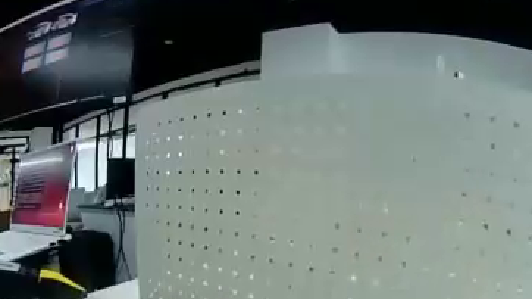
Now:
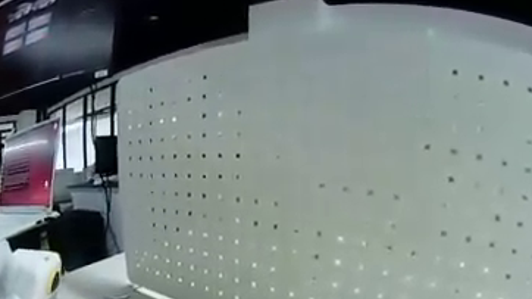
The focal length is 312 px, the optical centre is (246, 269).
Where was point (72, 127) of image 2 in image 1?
[85, 146]
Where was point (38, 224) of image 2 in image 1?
[51, 246]
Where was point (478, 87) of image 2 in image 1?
[490, 130]
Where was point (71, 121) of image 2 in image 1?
[83, 140]
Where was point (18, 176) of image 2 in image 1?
[32, 195]
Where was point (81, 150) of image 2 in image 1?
[93, 170]
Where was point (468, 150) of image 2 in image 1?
[476, 193]
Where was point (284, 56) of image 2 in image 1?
[303, 96]
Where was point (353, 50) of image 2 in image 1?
[370, 92]
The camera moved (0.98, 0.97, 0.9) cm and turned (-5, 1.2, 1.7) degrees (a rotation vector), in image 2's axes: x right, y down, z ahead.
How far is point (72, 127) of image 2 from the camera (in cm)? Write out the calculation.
In image 1: (85, 146)
Lens distortion: too large to triangulate
Depth: about 461.9 cm
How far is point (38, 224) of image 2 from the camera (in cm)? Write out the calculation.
In image 1: (51, 246)
Lens distortion: too large to triangulate
Depth: about 60.4 cm
